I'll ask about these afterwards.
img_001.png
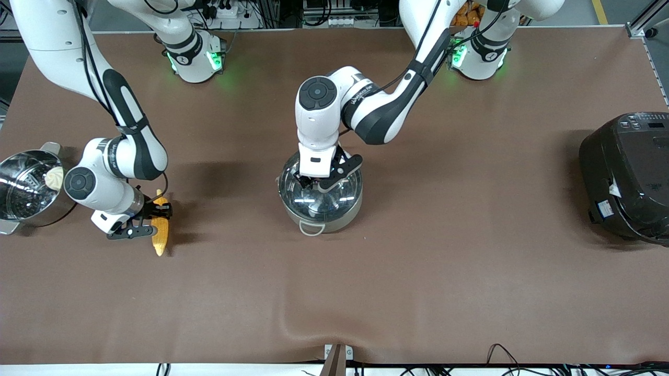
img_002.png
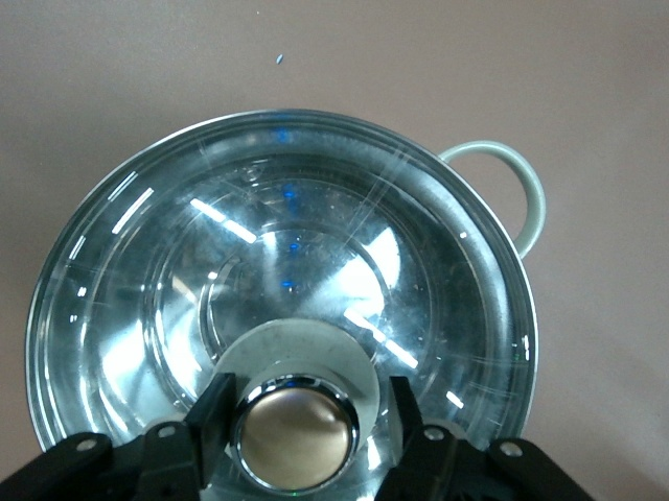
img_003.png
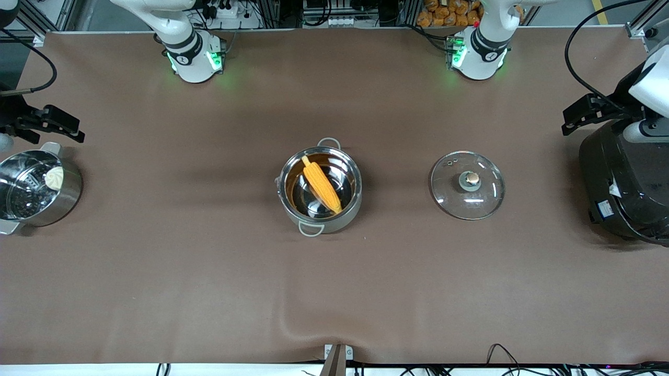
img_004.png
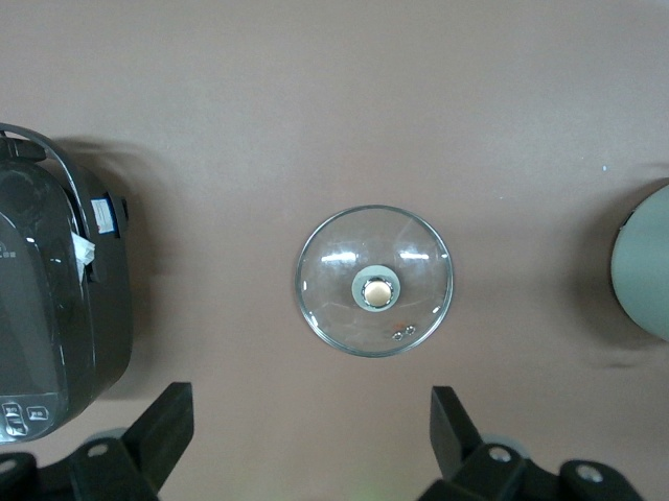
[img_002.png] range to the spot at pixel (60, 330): 19.8 cm
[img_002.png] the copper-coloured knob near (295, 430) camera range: 14.3 cm
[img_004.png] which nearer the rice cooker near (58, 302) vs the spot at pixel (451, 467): The spot at pixel (451, 467)
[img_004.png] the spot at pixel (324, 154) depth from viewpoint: 59.9 cm
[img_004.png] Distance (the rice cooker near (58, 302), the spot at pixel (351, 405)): 44.5 cm
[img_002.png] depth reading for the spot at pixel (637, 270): 34.7 cm
